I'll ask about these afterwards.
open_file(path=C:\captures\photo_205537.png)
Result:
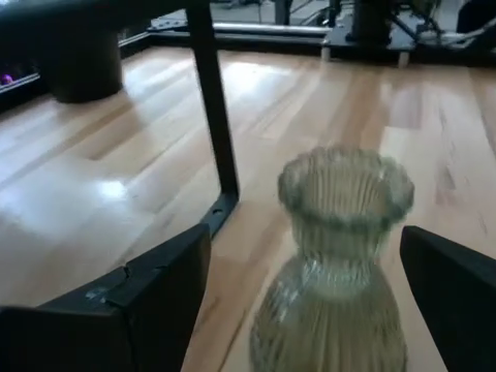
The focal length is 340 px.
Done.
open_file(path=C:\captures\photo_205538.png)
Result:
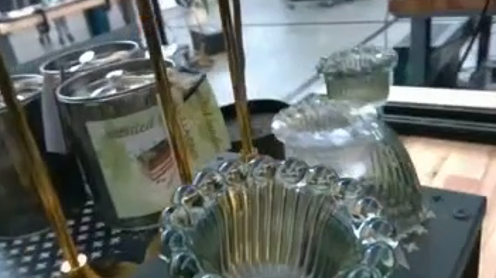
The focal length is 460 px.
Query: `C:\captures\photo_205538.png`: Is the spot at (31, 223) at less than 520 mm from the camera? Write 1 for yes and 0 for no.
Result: 1
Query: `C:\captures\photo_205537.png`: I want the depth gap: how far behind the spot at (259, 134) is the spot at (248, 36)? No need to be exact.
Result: It's 251 mm deeper.
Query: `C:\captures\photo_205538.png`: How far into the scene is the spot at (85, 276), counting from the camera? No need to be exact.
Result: I'd say 224 mm.
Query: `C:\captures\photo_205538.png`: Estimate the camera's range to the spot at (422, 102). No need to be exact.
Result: About 801 mm.
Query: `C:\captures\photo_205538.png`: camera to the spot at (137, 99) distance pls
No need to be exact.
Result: Maybe 266 mm.
